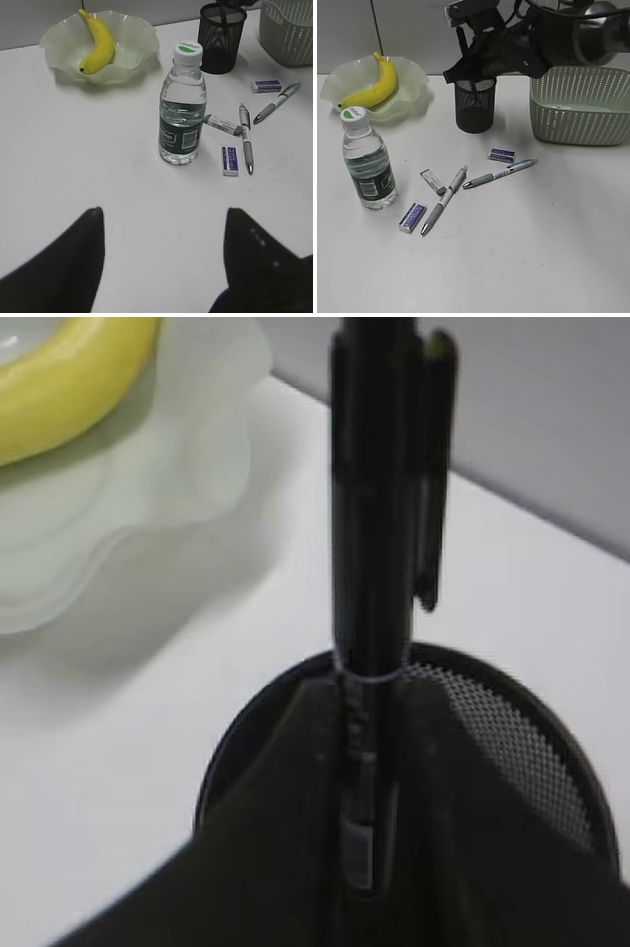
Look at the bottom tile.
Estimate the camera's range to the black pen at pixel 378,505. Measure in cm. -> 8.4 centimeters.
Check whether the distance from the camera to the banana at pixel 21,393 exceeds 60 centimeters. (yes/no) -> No.
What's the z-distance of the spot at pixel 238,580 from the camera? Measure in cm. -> 27.3 centimeters.
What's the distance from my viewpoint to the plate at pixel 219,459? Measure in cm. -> 28.1 centimeters.
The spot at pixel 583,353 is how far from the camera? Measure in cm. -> 25.5 centimeters.
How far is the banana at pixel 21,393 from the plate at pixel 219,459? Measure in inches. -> 3.1 inches.
